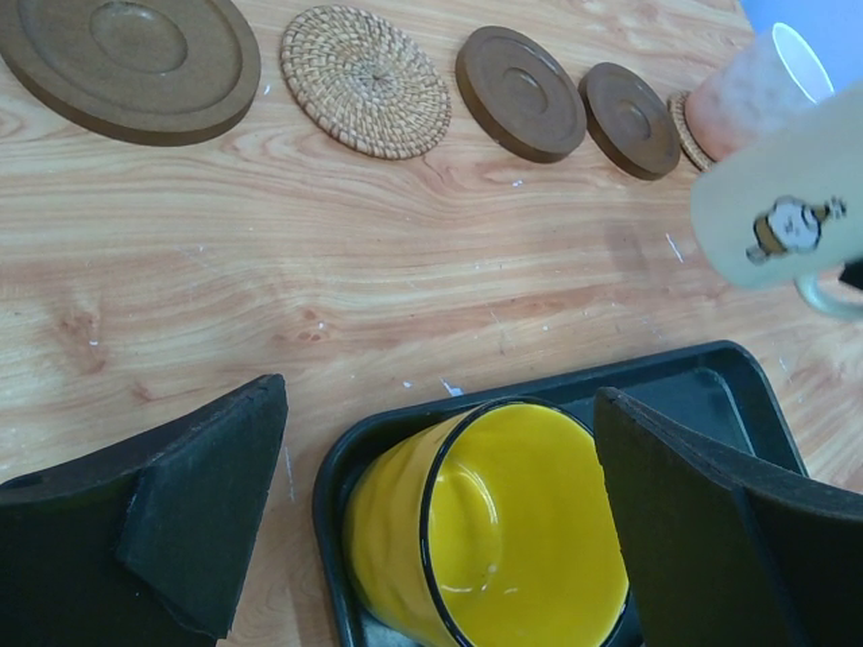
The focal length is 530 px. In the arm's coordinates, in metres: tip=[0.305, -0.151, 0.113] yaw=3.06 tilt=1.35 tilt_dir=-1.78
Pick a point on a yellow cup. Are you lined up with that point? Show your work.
Yellow cup: at (480, 538)
Going straight down, the gripper lands at: (344, 447)
Gap right in the picture: about 0.075 m
Gap up in the picture: about -0.030 m
Picture right, in the arm's axes = (cos(yaw), sin(yaw)) = (cos(3.06), sin(3.06)) = (-0.997, 0.082)
Picture up, in the arm's axes = (-sin(yaw), cos(yaw)) = (-0.082, -0.997)
Move = gap right * picture right + gap up * picture up = 0.075 * (-0.997, 0.082) + (-0.030) * (-0.082, -0.997) = (-0.072, 0.036) m
New position = tip + move = (0.305, -0.151) + (-0.072, 0.036) = (0.233, -0.115) m
Length of the move = sqrt((-0.072)^2 + 0.036^2) = 0.080 m
Lined up (within 0.02 m)? 0.080 >= 0.02, so no
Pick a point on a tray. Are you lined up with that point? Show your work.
Tray: at (711, 387)
Going straight down, the gripper lands at: (344, 447)
Gap right in the picture: about 0.278 m
Gap up in the picture: about 0.082 m
Picture right, in the arm's axes = (cos(yaw), sin(yaw)) = (cos(3.06), sin(3.06)) = (-0.997, 0.082)
Picture up, in the arm's axes = (-sin(yaw), cos(yaw)) = (-0.082, -0.997)
Move = gap right * picture right + gap up * picture up = 0.278 * (-0.997, 0.082) + 0.082 * (-0.082, -0.997) = (-0.284, -0.059) m
New position = tip + move = (0.305, -0.151) + (-0.284, -0.059) = (0.021, -0.210) m
Length of the move = sqrt((-0.284)^2 + (-0.059)^2) = 0.290 m
Lined up (within 0.02 m)? 0.290 >= 0.02, so no
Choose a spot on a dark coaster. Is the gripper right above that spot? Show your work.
Dark coaster: at (517, 90)
Going straight down, the gripper lands at: (344, 447)
Gap right in the picture: about 0.103 m
Gap up in the picture: about 0.267 m
Picture right, in the arm's axes = (cos(yaw), sin(yaw)) = (cos(3.06), sin(3.06)) = (-0.997, 0.082)
Picture up, in the arm's axes = (-sin(yaw), cos(yaw)) = (-0.082, -0.997)
Move = gap right * picture right + gap up * picture up = 0.103 * (-0.997, 0.082) + 0.267 * (-0.082, -0.997) = (-0.125, -0.258) m
New position = tip + move = (0.305, -0.151) + (-0.125, -0.258) = (0.180, -0.409) m
Length of the move = sqrt((-0.125)^2 + (-0.258)^2) = 0.287 m
Lined up (within 0.02 m)? 0.287 >= 0.02, so no
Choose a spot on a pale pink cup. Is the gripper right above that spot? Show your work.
Pale pink cup: at (777, 77)
Going straight down, the gripper lands at: (344, 447)
Gap right in the picture: about 0.300 m
Gap up in the picture: about 0.317 m
Picture right, in the arm's axes = (cos(yaw), sin(yaw)) = (cos(3.06), sin(3.06)) = (-0.997, 0.082)
Picture up, in the arm's axes = (-sin(yaw), cos(yaw)) = (-0.082, -0.997)
Move = gap right * picture right + gap up * picture up = 0.300 * (-0.997, 0.082) + 0.317 * (-0.082, -0.997) = (-0.325, -0.291) m
New position = tip + move = (0.305, -0.151) + (-0.325, -0.291) = (-0.020, -0.442) m
Length of the move = sqrt((-0.325)^2 + (-0.291)^2) = 0.436 m
Lined up (within 0.02 m)? 0.436 >= 0.02, so no
